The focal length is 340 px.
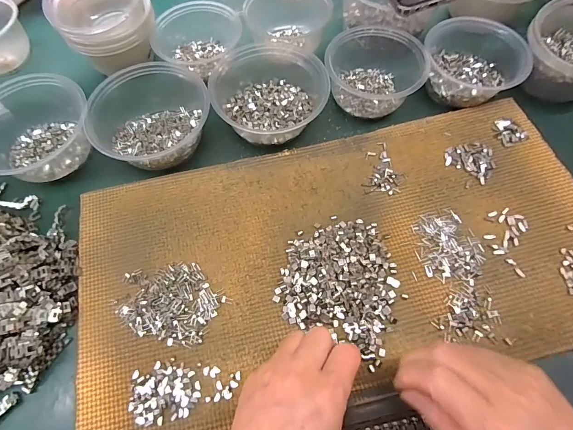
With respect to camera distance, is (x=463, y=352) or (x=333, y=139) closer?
(x=463, y=352)

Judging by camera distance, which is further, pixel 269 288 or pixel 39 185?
pixel 39 185

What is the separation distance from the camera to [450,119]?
1.371 ft

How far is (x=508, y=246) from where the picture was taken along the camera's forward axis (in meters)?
0.350

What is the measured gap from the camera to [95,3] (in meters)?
0.413

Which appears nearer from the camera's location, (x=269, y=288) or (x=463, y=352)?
(x=463, y=352)

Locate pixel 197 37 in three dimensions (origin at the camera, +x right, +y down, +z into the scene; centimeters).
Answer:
(-12.7, -25.3, 46.1)

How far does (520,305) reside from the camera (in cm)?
32.7

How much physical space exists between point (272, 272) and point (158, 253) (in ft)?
0.392

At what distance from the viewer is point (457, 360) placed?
9.36 inches

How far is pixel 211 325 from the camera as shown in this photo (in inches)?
12.20

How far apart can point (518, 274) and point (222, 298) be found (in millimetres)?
283

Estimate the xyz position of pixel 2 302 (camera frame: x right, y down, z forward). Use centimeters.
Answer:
(-25.0, 7.6, 27.8)

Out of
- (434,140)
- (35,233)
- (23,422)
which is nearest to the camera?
(23,422)

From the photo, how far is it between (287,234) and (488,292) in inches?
7.62

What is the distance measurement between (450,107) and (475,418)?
34.4 cm

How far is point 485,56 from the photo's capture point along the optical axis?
44.0 centimetres

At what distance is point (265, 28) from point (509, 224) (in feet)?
1.341

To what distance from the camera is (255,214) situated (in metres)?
0.361

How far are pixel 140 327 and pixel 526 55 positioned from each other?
50.6cm

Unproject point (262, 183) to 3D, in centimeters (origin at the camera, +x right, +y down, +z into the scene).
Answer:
(-2.9, -3.7, 37.8)

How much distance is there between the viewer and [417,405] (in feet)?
0.814

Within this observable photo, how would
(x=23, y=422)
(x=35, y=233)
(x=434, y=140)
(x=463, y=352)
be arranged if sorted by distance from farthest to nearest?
(x=434, y=140), (x=35, y=233), (x=23, y=422), (x=463, y=352)
